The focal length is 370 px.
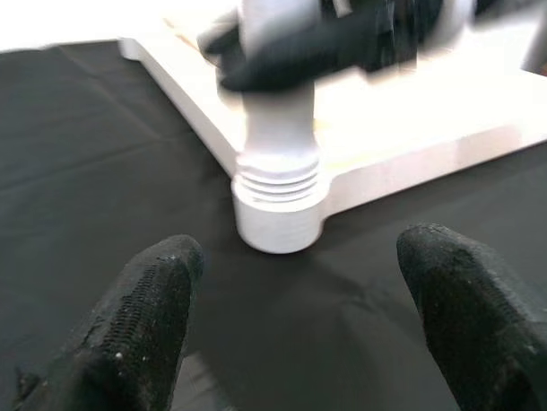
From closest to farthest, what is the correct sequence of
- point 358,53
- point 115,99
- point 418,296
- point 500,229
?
1. point 418,296
2. point 358,53
3. point 500,229
4. point 115,99

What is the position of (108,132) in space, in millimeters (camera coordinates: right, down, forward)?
(-152, -67, 338)

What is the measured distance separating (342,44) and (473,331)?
0.11 metres

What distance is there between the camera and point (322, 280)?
21.8 cm

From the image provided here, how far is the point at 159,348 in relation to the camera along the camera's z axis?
7.0cm

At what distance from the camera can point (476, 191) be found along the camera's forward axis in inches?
11.40

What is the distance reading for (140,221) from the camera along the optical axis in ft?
0.82

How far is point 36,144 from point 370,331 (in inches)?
12.16

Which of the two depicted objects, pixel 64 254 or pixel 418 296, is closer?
pixel 418 296

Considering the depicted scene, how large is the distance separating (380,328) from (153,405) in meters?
0.15

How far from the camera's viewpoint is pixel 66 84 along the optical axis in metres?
0.42

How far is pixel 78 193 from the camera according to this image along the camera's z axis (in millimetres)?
267

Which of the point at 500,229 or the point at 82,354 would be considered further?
the point at 500,229

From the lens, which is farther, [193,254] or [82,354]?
[193,254]

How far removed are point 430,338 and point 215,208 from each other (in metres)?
0.20

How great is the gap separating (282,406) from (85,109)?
343 millimetres

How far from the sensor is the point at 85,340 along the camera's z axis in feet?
0.20

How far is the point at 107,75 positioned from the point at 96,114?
0.12 m

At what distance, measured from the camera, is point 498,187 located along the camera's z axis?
0.972ft

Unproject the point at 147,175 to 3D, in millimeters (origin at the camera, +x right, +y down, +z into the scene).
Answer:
(-100, -24, 289)

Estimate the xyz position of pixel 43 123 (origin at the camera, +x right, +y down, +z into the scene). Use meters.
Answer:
(-0.218, -0.078, 0.346)

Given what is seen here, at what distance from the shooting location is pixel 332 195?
0.797 feet

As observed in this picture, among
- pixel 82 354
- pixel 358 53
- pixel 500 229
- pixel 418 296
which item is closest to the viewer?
pixel 82 354
